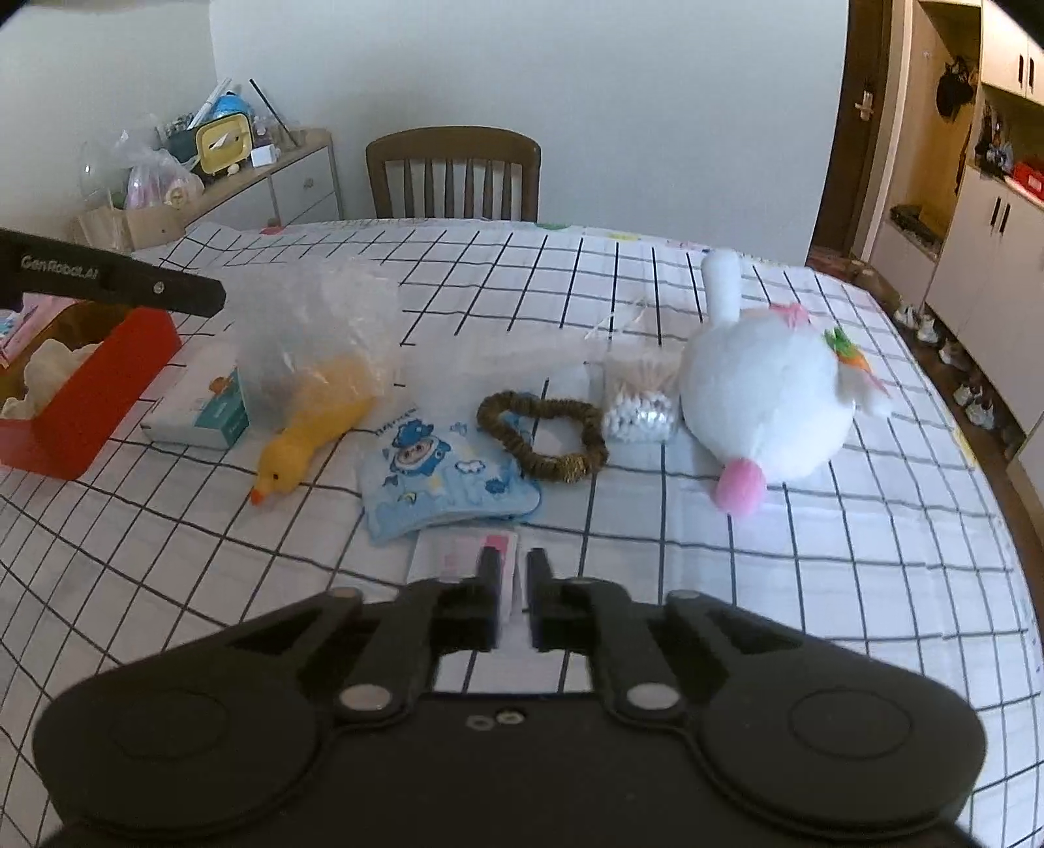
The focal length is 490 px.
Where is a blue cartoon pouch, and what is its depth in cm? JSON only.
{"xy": [429, 475], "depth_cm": 25.3}
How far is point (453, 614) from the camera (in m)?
0.089
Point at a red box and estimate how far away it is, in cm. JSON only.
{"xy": [143, 340], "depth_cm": 32.9}
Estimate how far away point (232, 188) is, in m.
0.752
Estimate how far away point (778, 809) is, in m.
0.033
